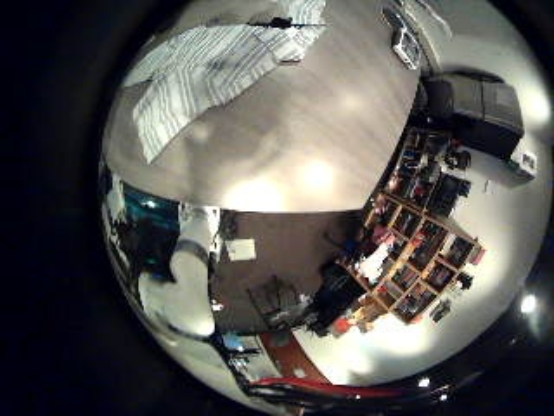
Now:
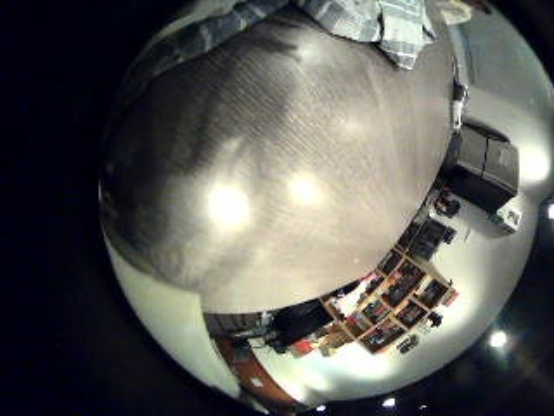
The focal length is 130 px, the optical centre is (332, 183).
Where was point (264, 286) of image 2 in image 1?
[247, 176]
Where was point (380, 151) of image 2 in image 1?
[288, 96]
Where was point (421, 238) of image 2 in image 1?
[437, 195]
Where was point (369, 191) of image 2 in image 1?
[292, 117]
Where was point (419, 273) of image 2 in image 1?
[442, 231]
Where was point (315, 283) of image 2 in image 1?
[284, 187]
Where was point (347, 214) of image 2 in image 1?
[281, 130]
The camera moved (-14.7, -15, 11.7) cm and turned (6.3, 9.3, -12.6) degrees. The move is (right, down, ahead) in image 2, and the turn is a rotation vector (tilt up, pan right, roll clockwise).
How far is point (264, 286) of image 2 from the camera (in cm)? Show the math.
Same point in image 1: (247, 176)
Lens distortion: too large to triangulate
Depth ≈ 10.9 cm
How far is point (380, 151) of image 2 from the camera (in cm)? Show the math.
Same point in image 1: (288, 96)
Lens distortion: too large to triangulate
Depth ≈ 13.3 cm
